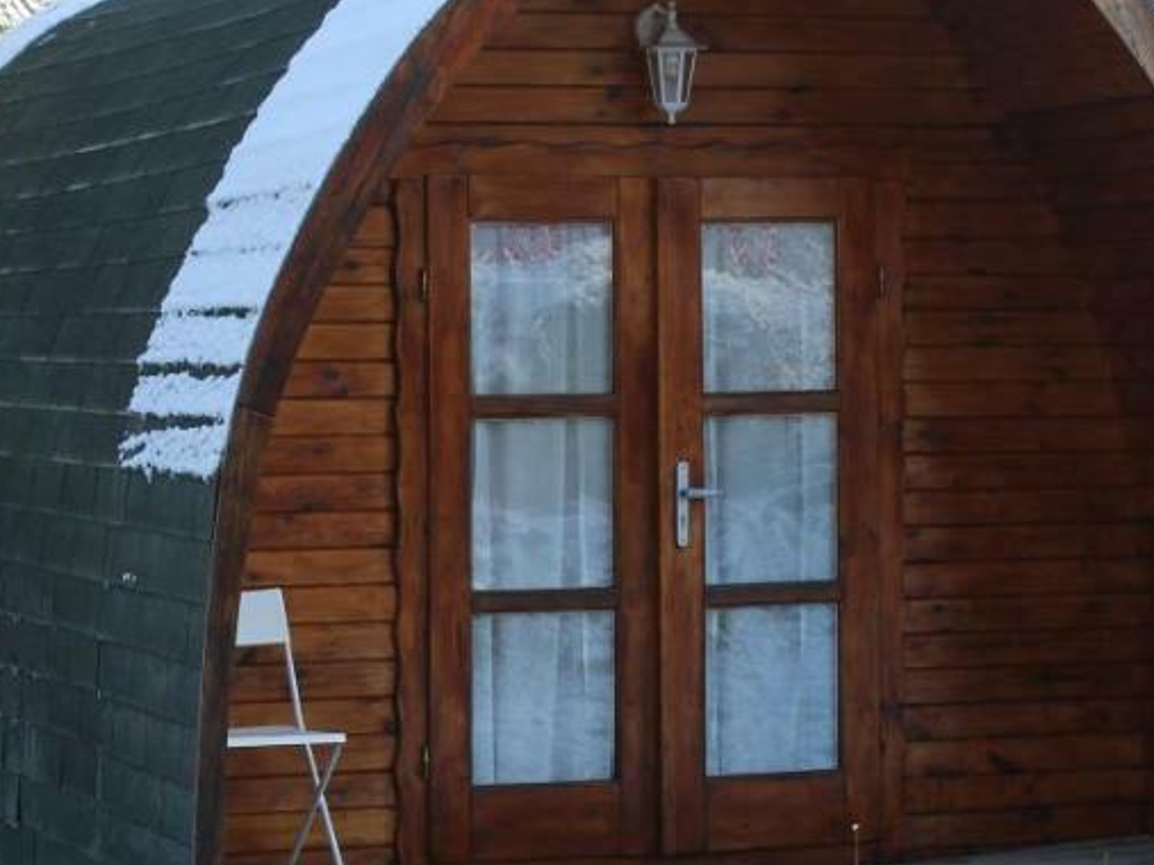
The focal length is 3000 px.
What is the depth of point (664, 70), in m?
8.297
